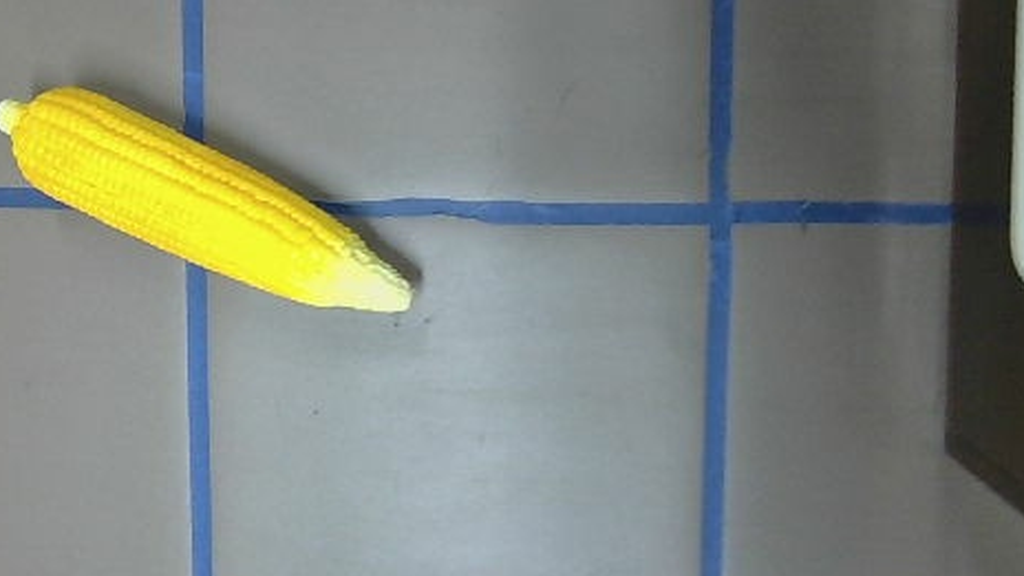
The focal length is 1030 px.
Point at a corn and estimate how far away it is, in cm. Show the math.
Position in the image: (93, 153)
Opposite edges: (179, 254), (226, 157)
Apparent size = √((226 − 179)² + (254 − 157)²) = 108 px
Physical size ≈ 4.5 cm
Depth = focal length × physical size ÷ apparent size = 1030 × 4.5 ÷ 108 = 42.9 cm
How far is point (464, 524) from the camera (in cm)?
48.9
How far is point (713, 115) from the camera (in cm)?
45.3
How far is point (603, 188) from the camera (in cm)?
46.1
